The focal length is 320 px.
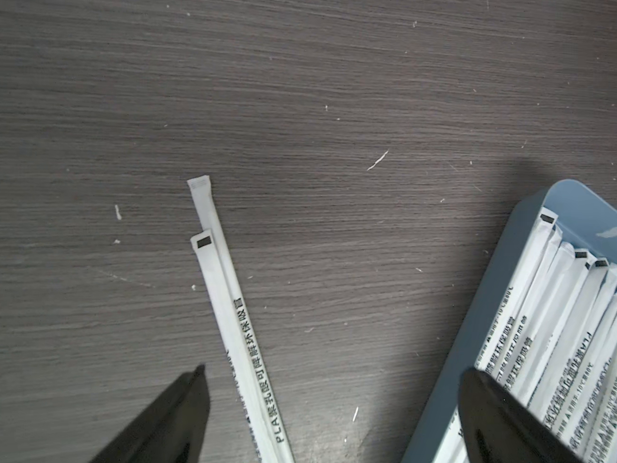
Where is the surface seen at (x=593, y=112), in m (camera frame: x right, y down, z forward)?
(0.274, -0.107, 0.285)

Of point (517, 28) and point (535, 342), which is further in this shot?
point (517, 28)

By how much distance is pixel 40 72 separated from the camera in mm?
215

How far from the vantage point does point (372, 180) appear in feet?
0.797

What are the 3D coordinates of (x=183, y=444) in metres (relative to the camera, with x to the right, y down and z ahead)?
(-0.032, 0.050, 0.086)

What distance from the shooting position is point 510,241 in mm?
234

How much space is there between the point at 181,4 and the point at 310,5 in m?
0.099

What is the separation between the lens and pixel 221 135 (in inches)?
9.02

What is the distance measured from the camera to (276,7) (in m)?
0.246

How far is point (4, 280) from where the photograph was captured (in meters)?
0.201

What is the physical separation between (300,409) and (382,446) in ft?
0.205

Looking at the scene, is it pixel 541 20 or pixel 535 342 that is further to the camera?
pixel 541 20

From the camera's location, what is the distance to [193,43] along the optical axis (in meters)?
0.233

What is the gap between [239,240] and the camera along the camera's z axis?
0.223m

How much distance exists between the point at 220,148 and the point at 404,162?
141mm

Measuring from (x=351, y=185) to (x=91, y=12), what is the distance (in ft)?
0.712

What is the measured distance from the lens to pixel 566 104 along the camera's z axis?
0.281m

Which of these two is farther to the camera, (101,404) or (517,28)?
(517,28)

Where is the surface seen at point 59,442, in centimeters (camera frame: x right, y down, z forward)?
(-14.2, 11.2, 19.7)

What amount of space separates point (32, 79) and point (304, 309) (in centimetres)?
22.9

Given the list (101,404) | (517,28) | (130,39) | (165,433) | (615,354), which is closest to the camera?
(165,433)

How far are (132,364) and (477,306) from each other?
0.774 ft

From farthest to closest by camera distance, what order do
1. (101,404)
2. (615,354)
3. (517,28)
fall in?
(517,28) → (615,354) → (101,404)
